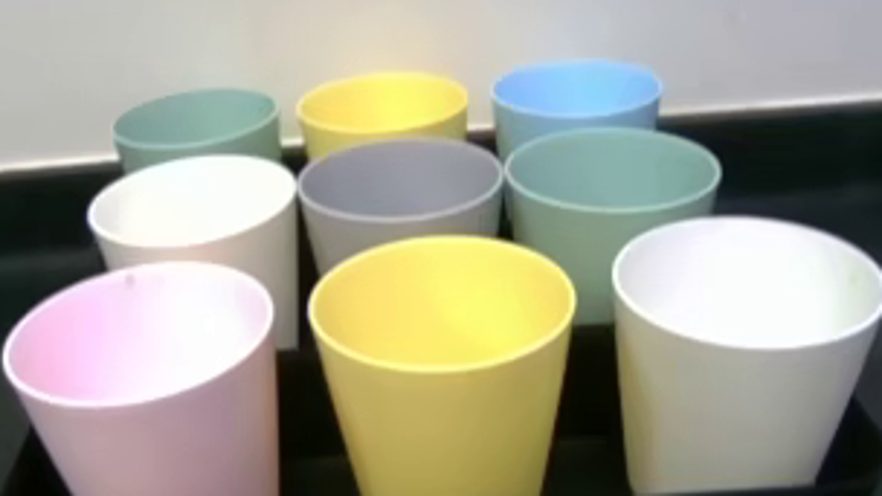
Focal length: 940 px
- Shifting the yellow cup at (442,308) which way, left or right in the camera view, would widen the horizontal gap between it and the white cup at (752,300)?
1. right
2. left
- 2. left
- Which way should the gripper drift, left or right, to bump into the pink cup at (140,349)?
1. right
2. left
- 2. left
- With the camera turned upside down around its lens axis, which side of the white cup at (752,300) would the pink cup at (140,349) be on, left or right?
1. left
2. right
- 2. right
